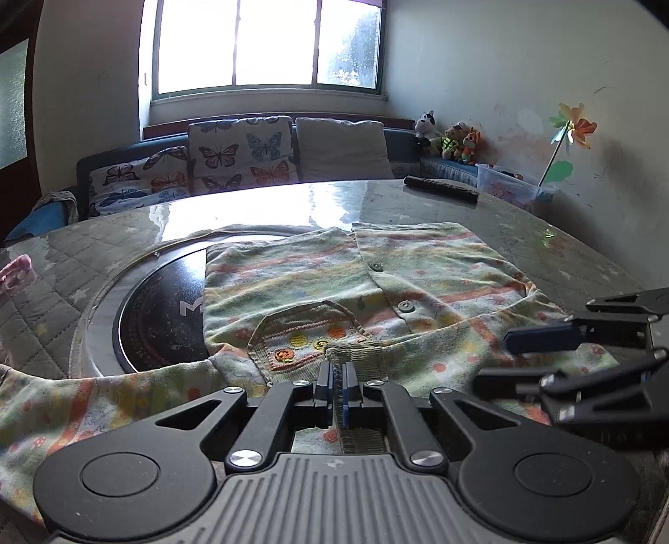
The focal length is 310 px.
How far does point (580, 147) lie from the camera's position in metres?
1.108

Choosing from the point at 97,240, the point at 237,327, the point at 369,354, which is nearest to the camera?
the point at 369,354

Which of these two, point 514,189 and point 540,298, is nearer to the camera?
point 540,298

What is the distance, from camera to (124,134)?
1.356 meters

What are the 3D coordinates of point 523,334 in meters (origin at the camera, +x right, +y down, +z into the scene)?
(0.124, 0.027, 0.179)

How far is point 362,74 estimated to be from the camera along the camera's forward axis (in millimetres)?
2403

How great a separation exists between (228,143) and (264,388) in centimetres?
167.1

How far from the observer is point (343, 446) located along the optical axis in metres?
0.143

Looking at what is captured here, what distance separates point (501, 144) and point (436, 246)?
1.770 m

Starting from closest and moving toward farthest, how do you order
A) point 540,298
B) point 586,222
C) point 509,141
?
1. point 540,298
2. point 586,222
3. point 509,141

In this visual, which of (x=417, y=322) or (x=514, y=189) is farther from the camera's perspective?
(x=514, y=189)

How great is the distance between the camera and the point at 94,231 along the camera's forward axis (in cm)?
38.2

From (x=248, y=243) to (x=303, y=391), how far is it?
26.6 cm

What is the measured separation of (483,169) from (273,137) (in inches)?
46.62

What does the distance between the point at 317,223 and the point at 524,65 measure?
6.150 ft

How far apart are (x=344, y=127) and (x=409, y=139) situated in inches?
21.51

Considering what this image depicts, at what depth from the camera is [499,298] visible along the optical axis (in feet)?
0.863

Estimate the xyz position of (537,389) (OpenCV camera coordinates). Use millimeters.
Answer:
(101, 48, 128)

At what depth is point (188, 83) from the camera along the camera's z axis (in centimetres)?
188.9

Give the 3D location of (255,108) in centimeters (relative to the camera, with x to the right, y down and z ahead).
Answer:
(-65.4, -148.9, 211.3)

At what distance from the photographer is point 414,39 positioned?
1.902 m

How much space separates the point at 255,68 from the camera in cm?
204.8
